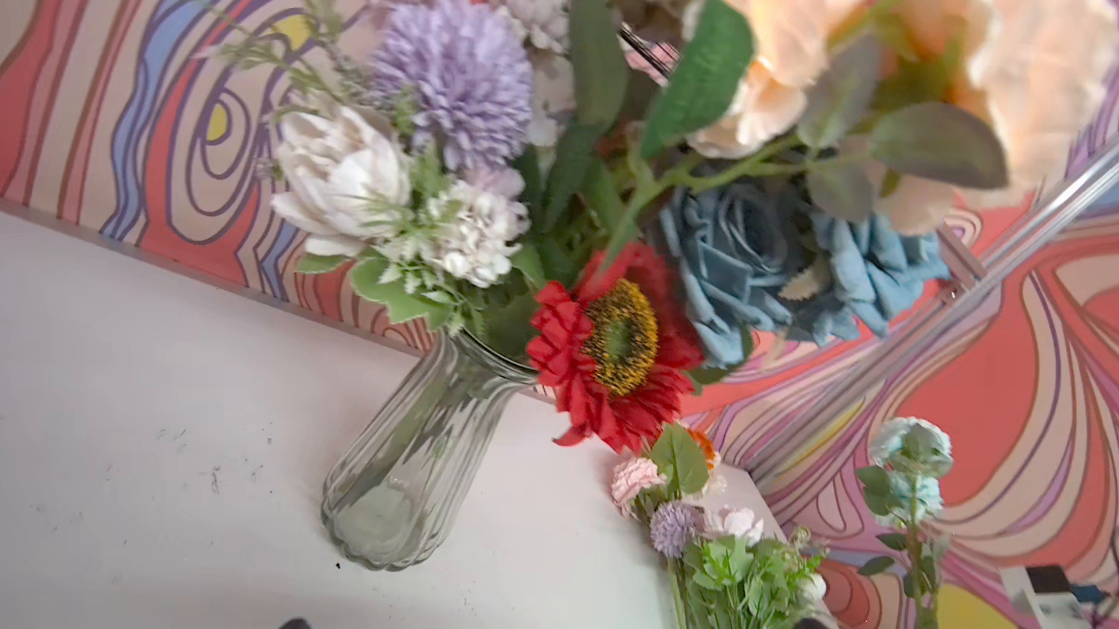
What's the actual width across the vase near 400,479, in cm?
The width across the vase near 400,479 works out to 8.0 centimeters.
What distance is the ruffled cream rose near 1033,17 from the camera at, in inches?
The camera is separated from the ruffled cream rose near 1033,17 by 4.7 inches.
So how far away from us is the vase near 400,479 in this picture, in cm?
Along the camera's viewing axis, the vase near 400,479 is 33.2 centimeters out.
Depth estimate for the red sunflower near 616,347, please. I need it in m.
From where the picture was taken, the red sunflower near 616,347 is about 0.221 meters away.
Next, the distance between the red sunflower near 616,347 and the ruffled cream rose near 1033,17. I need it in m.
As the crow flies, the red sunflower near 616,347 to the ruffled cream rose near 1033,17 is 0.153 meters.
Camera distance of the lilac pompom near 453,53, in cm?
From the lens, the lilac pompom near 453,53 is about 17.7 centimeters away.
